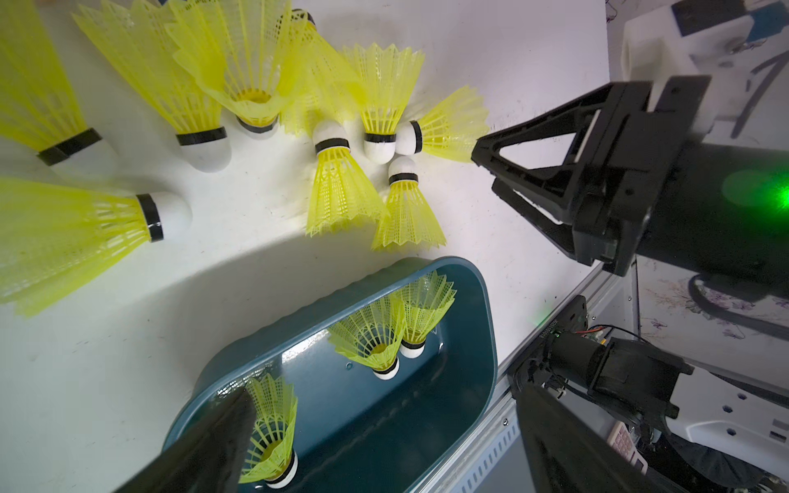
1. If I nudge the yellow-green shuttlecock located at column 445, row 134 horizontally to increase its separation from the gripper, does it move left or right?
right
2. If the items were numbered upward starting from the bottom of the picture, which of the corner shuttlecock located at column 409, row 224 or the yellow-green shuttlecock located at column 445, row 134 gets the smaller number?
the corner shuttlecock
